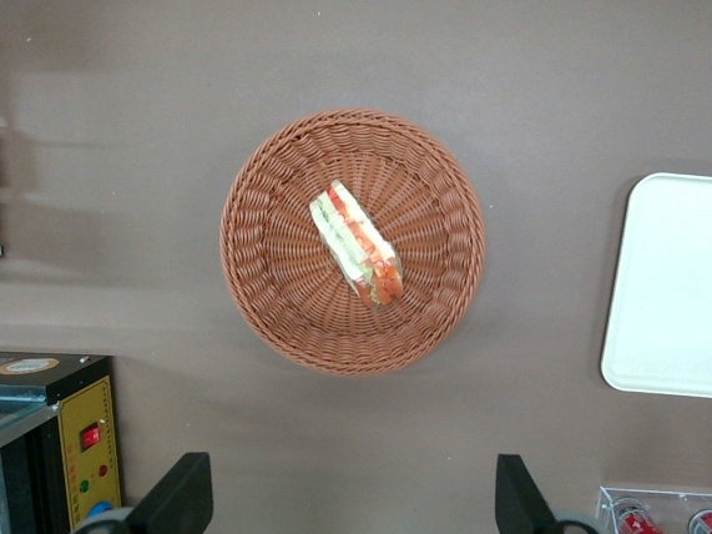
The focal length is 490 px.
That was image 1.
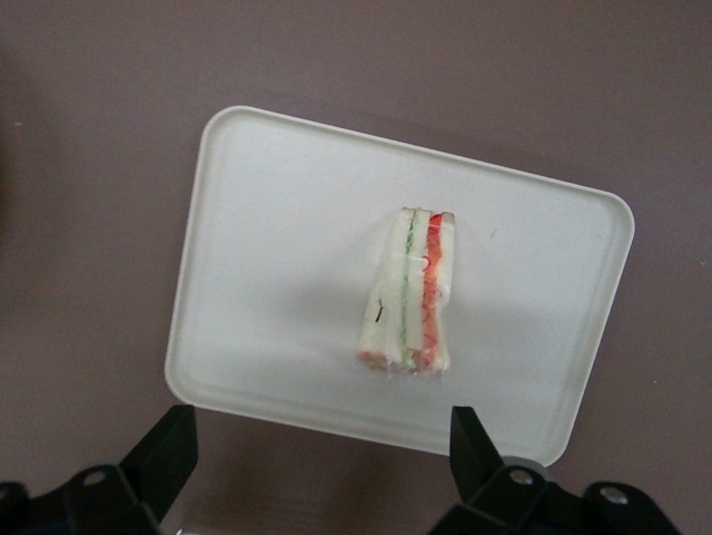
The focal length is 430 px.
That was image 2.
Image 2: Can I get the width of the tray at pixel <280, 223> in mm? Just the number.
269
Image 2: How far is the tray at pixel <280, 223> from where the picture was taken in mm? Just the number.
373
